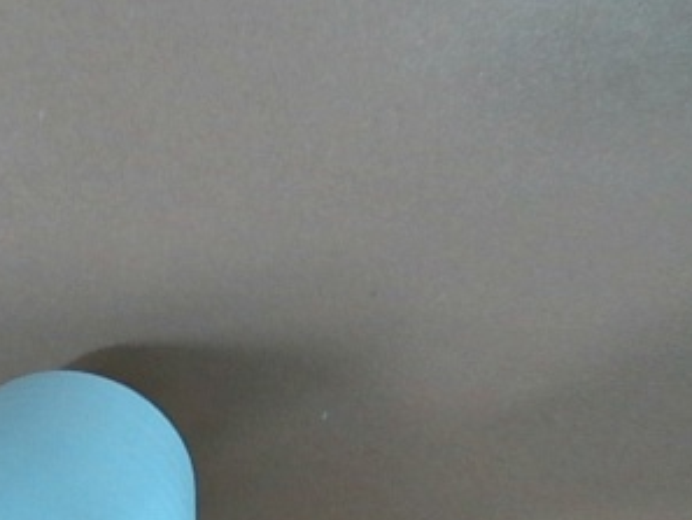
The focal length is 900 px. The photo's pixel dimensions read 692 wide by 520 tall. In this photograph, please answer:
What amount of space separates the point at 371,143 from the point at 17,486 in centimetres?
10.7

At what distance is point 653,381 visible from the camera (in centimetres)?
21.0

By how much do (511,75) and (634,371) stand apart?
2.81 inches

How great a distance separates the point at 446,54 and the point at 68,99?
8.3 centimetres

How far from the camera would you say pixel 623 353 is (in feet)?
0.684

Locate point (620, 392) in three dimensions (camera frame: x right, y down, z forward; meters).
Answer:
(0.062, 0.030, 0.210)

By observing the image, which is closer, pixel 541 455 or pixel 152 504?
pixel 152 504

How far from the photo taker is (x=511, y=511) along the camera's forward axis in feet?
0.701

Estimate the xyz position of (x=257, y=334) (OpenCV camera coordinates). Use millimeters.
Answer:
(-21, 17, 207)

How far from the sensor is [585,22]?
19.8 centimetres

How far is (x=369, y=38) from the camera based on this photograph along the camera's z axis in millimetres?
198

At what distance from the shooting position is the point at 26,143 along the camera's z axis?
200 mm

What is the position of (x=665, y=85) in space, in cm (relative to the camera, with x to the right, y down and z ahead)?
(6.6, -3.6, 20.0)

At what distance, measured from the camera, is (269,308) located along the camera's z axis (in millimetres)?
206

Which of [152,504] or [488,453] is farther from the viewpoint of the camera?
[488,453]

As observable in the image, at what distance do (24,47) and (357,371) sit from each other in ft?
0.341

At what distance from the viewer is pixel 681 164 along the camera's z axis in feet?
0.665

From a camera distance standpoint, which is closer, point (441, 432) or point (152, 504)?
point (152, 504)

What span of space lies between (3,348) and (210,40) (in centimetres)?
8.6

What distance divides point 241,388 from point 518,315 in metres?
0.065

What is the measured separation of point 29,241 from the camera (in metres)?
0.203
